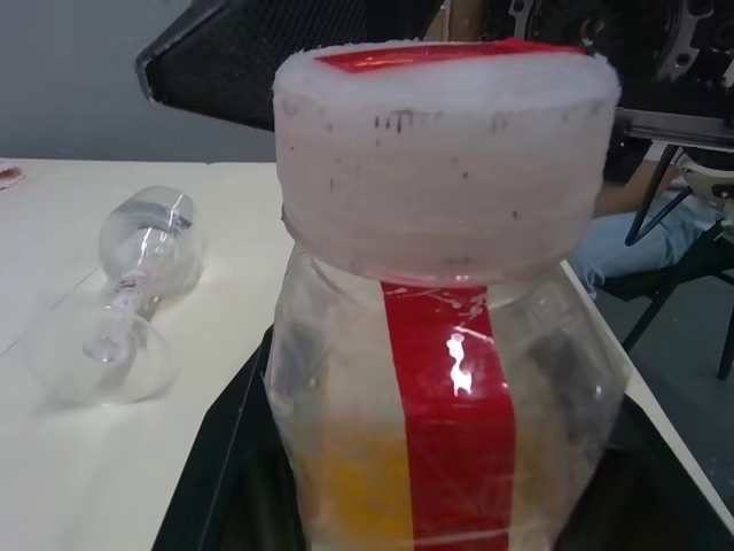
* **the surface at (94, 416) z distance from camera (cm):** 24.0
* **distance to the surface at (2, 294) minus distance to the surface at (342, 504) (cm):** 27.3
* **measured distance the surface at (2, 294) to the surface at (180, 208) (cm):** 14.7
* **true distance the surface at (169, 385) to the surface at (311, 475) (cm):** 22.7
* **straight-line distance the surface at (342, 504) to the surface at (94, 416) (cm):** 23.4
* **the surface at (180, 208) distance from lens (cm):** 34.0
* **the surface at (169, 385) vs the surface at (311, 475) closest:** surface at (311, 475)
